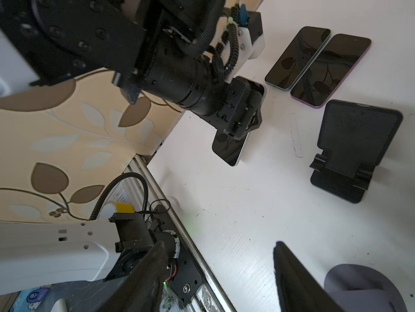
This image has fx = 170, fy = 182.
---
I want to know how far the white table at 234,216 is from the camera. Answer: 13.3 inches
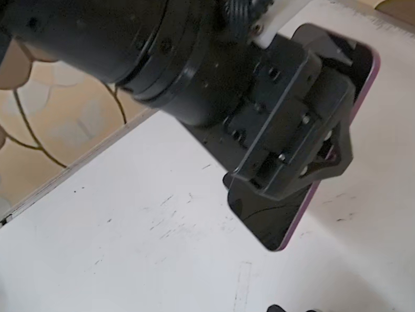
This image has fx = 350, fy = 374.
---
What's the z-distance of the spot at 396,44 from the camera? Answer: 20.3 inches
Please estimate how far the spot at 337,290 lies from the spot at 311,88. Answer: 9.1 inches
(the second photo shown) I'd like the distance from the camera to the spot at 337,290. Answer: 13.5 inches
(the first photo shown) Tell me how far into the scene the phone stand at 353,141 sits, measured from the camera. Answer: 7.8 inches
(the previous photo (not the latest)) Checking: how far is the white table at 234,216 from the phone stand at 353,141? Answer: 8.8 inches
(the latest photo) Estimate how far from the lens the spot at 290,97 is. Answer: 7.0 inches
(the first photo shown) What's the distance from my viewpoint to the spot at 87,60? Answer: 4.9 inches
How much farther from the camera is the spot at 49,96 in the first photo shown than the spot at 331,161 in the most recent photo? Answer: 6.6 inches
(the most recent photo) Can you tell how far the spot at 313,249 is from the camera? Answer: 14.7 inches
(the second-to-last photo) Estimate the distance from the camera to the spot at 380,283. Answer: 8.1 inches
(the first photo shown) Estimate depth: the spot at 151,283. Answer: 3.2 inches
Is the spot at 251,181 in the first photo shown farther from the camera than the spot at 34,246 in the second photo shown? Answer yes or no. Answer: No
